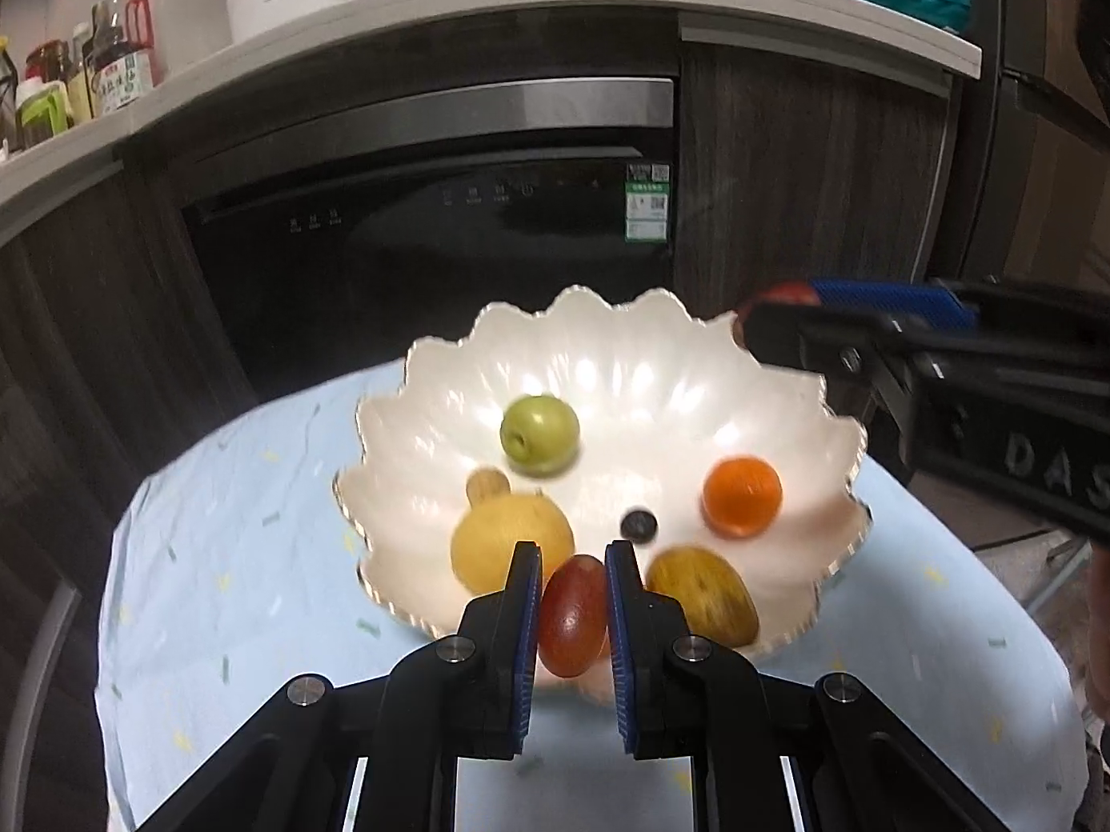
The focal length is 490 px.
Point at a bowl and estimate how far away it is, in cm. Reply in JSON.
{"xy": [776, 398], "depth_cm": 29.7}
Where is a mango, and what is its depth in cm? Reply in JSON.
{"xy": [705, 595], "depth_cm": 18.0}
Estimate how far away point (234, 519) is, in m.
0.29
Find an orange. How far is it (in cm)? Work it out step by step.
Location: (741, 495)
Opposite edges: (741, 455), (741, 539)
Span in pixels = 539 - 455 = 84 px
Real span ≈ 4.6 cm
Depth = focal length * real span / span in pixels = 490 * 4.6 / 84 = 26.8 cm
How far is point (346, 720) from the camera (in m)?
0.06
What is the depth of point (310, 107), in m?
0.37
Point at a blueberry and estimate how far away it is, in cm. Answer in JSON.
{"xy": [637, 524], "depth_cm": 26.4}
